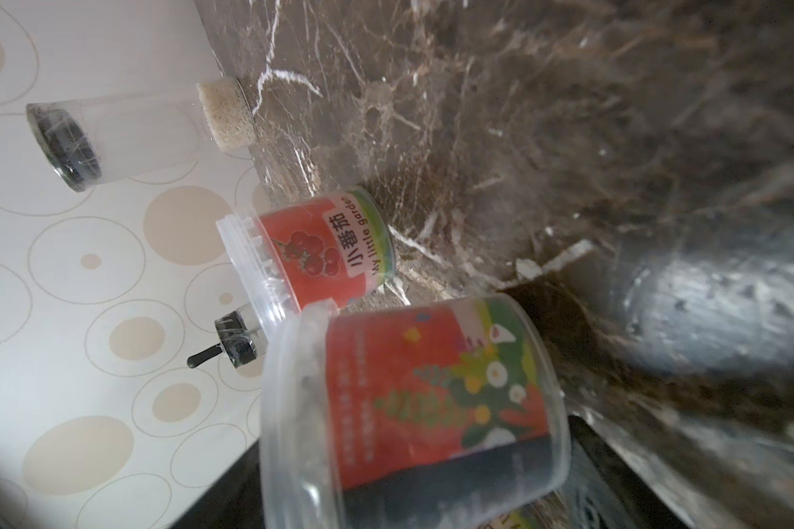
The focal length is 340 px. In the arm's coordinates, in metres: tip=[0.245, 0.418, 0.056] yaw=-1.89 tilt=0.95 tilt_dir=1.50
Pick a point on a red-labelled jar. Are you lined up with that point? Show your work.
Red-labelled jar: at (417, 413)
Going straight down, the gripper lands at: (532, 352)
Error right in the picture ≈ 0.004 m
Error up in the picture ≈ 0.026 m (measured parallel to the ground, though from here the point appears below the landing spot)
Picture right, in the arm's axes = (cos(yaw), sin(yaw)) = (cos(-1.89), sin(-1.89)) = (-0.314, -0.949)
Picture up, in the arm's axes = (-sin(yaw), cos(yaw)) = (0.949, -0.314)
Move = error right × picture right + error up × picture up = 0.004 × (-0.314, -0.949) + 0.026 × (0.949, -0.314) = (0.023, -0.012) m
New position = tip + move = (0.245, 0.418) + (0.023, -0.012) = (0.268, 0.406) m
Length of the move = √(0.023² + (-0.012)²) = 0.026 m
Lined up (within 0.02 m)? 0.026 ≥ 0.02, so no
